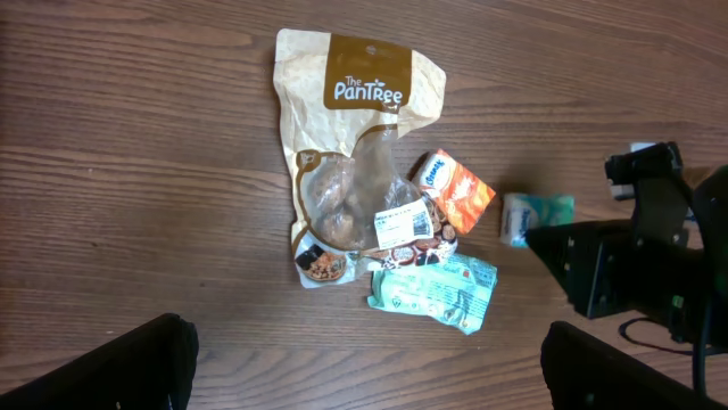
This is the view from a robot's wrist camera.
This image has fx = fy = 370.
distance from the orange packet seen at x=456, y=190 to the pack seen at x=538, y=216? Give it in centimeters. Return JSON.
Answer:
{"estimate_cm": 8.9}
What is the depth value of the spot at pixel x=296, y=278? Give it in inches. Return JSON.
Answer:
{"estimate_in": 13.4}
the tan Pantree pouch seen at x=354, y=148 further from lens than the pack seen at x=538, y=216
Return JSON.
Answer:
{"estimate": false}
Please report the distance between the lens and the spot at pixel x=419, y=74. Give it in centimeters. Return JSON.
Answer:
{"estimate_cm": 30.2}
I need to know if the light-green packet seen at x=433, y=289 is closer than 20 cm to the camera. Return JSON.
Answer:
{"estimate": false}
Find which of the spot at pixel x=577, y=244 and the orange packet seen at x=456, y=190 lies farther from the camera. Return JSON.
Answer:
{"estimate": "orange packet seen at x=456, y=190"}
